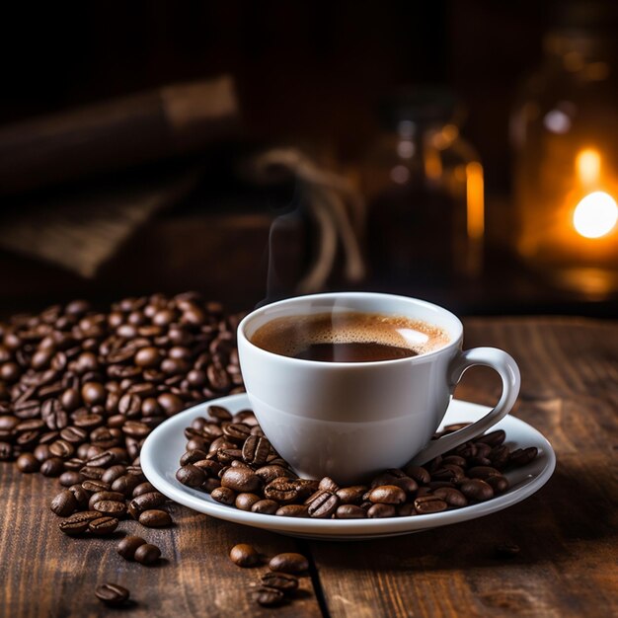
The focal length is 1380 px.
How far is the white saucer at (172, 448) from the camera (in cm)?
49.0
